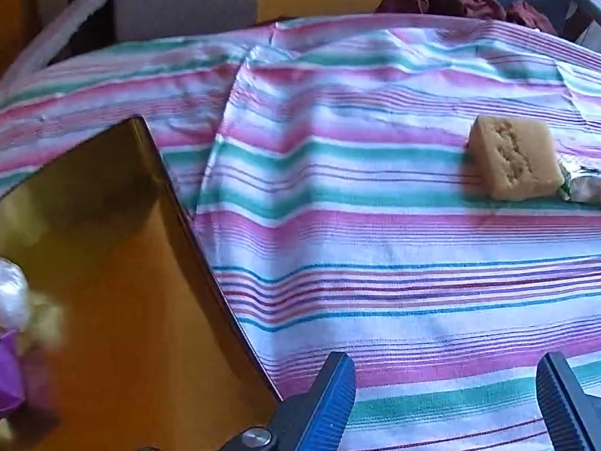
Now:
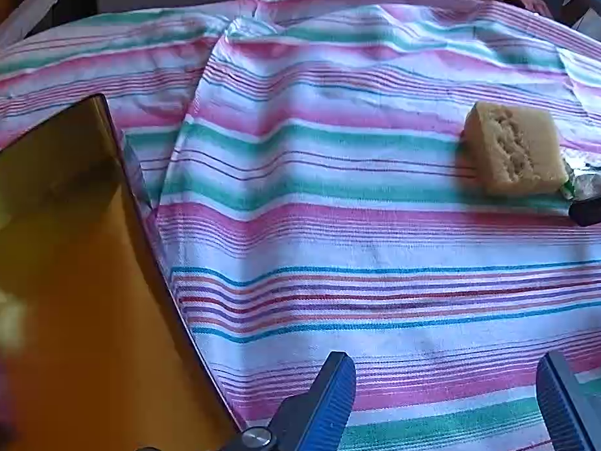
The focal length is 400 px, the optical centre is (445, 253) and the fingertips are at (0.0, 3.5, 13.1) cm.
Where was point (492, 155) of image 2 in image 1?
[494, 163]
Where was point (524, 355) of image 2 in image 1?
[527, 339]
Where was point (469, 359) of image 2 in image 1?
[475, 342]
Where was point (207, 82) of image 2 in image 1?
[233, 105]
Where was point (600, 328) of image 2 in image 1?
[598, 316]
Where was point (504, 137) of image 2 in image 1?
[504, 146]
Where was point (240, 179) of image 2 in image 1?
[267, 191]
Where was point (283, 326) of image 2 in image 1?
[310, 315]
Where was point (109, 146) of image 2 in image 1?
[149, 163]
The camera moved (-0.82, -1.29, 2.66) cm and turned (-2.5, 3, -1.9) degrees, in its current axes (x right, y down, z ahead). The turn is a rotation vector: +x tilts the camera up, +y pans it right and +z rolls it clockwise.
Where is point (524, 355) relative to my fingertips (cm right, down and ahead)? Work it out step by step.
Same point in image 1: (527, 339)
Lens distortion: small
Corrected for the turn = (527, 339) rotated by (2.5, -3, 1.9) degrees = (502, 322)
Parallax in y = 322 - 355 = -33 px
Pixels from centre = 322 - 253 = 69 px
Depth = (focal length * move down - pixels from centre * move ahead) / parallax = (400 * (-1.29) - 69 * 2.66) / (-33) = (-516 - 183.54) / (-33) = -699.54 / (-33) = 21.2 cm
Right of the camera: about 4.4 cm
Down from the camera: about 5.6 cm
From the fingertips = (right, down, depth) - fingertips = (4.4, 5.6, 21.2) - (0.0, 3.5, 13.1) = (4.4, 2.1, 8.1) cm
Would closing now pinch that exact spot? no
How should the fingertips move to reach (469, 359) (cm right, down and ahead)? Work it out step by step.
Same point in image 1: (475, 342)
Lens distortion: small
Corrected for the turn = (475, 342) rotated by (2.5, -3, 1.9) degrees = (451, 324)
Parallax in y = 324 - 359 = -35 px
Pixels from centre = 324 - 253 = 71 px
Depth = (focal length * move down - pixels from centre * move ahead) / parallax = (400 * (-1.29) - 71 * 2.66) / (-35) = (-516 - 188.86) / (-35) = -704.86 / (-35) = 20.1 cm
Right of the camera: about 1.2 cm
Down from the camera: about 5.5 cm
From the fingertips = (right, down, depth) - fingertips = (1.2, 5.5, 20.1) - (0.0, 3.5, 13.1) = (1.2, 2.0, 7.0) cm
Would closing now pinch that exact spot? no
